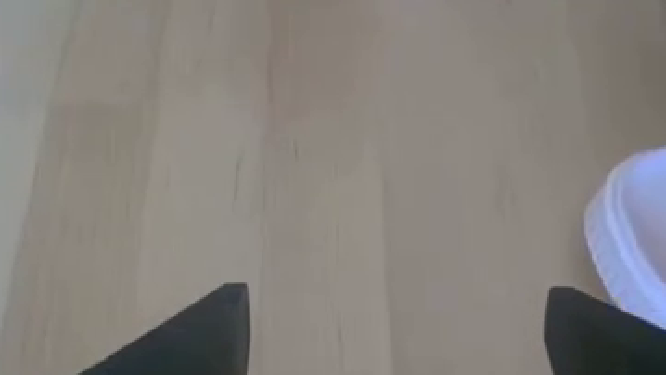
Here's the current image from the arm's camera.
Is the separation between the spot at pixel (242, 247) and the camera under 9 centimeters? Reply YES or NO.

NO.

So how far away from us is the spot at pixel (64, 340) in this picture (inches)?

8.5 inches.

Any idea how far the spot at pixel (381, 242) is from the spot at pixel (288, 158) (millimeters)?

53 millimeters.

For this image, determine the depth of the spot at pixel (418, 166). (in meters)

0.249 meters.

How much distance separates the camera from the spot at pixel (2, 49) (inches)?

11.1 inches.

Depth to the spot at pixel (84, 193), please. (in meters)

0.245 meters.

